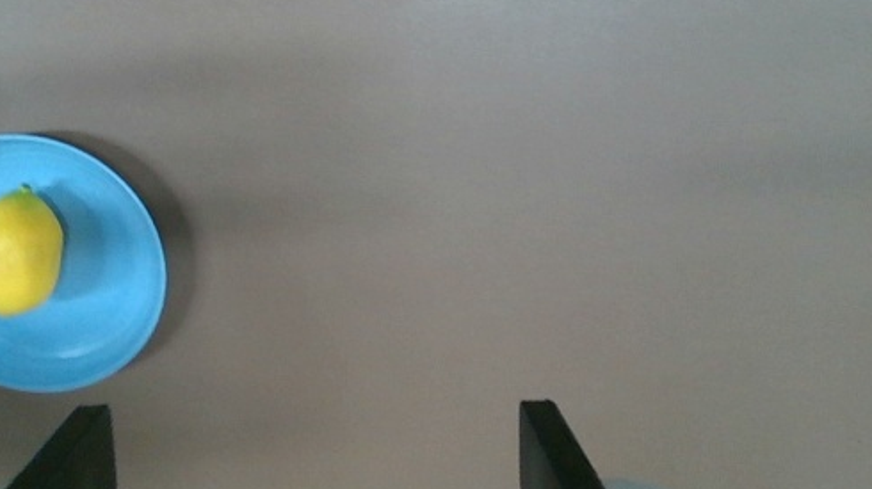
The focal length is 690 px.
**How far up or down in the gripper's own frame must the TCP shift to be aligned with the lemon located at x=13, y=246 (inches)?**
Move 1.2 inches down.

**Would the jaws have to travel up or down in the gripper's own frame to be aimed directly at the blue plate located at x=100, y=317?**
You'd move down.

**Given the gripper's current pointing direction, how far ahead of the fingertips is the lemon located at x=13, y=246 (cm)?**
28.8 centimetres forward.

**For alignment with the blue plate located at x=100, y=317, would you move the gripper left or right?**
Easy: left.

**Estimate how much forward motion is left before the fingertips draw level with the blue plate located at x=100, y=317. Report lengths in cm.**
34.7 centimetres forward.

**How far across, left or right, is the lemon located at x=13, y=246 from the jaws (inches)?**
Close to 8.5 inches left.

